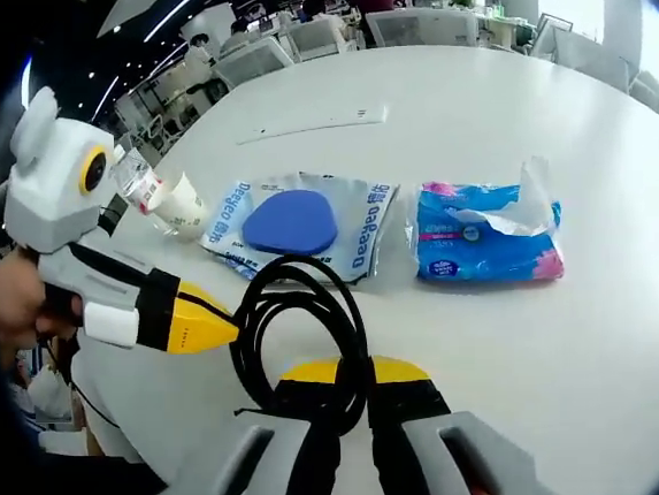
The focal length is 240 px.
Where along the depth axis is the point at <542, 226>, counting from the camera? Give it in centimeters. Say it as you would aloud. twelve centimetres
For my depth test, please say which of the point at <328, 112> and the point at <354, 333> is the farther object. the point at <328, 112>
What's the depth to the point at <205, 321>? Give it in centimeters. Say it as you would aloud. twelve centimetres
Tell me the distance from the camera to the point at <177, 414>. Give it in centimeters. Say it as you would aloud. nineteen centimetres
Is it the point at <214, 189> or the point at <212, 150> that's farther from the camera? the point at <212, 150>
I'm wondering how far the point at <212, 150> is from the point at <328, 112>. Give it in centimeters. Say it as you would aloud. twenty-nine centimetres
